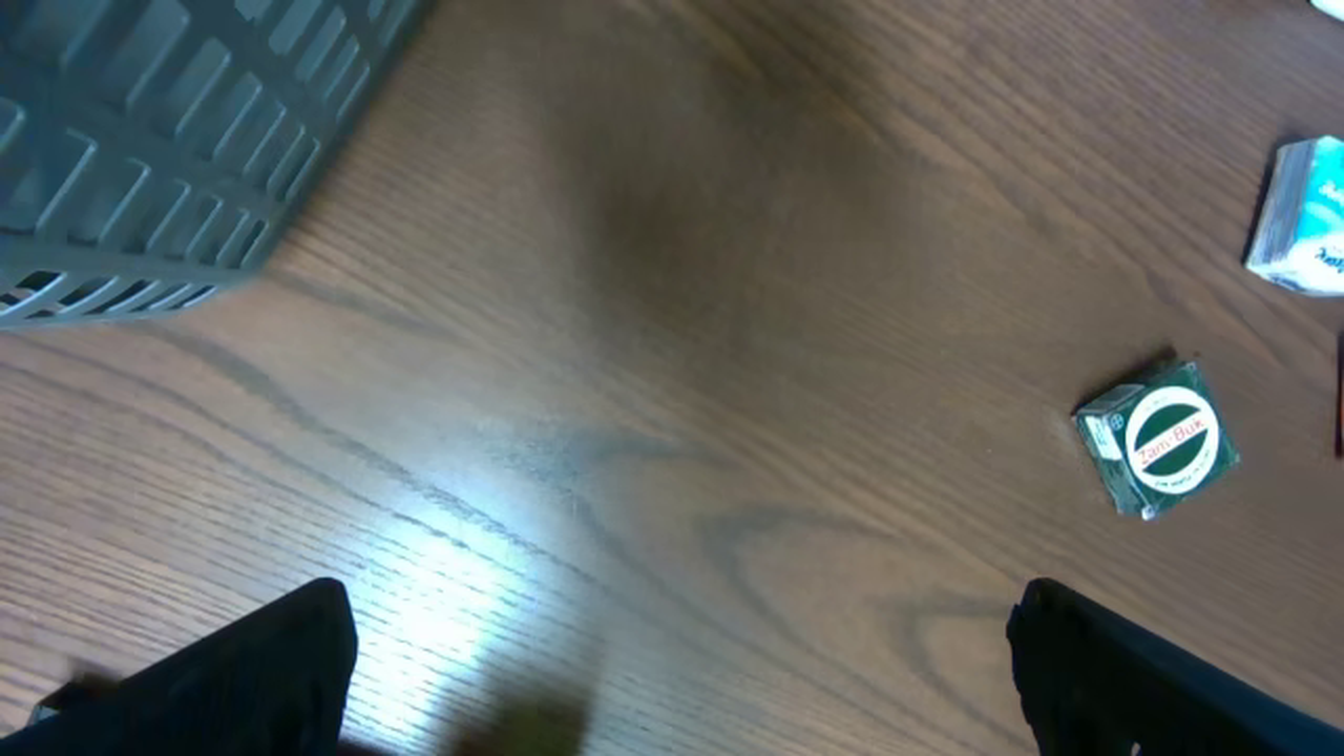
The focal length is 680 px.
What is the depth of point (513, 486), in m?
0.326
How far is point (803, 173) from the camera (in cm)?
34.5
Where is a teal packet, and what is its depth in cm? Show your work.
Pixel: (1294, 259)
Edges: (1294, 145), (1294, 290)
Size in pixels = 290 - 145 = 145 px
Physical size ≈ 8.0 cm
Depth = focal length × physical size / size in pixels = 680 × 8.0 / 145 = 37.5 cm
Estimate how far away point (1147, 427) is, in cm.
35.0
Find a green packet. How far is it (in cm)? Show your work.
Pixel: (1149, 427)
Edges: (1099, 469), (1217, 413)
Size in pixels = √((1217 - 1099)² + (469 - 413)²) = 131 px
Physical size ≈ 6.8 cm
Depth = focal length × physical size / size in pixels = 680 × 6.8 / 131 = 35.3 cm
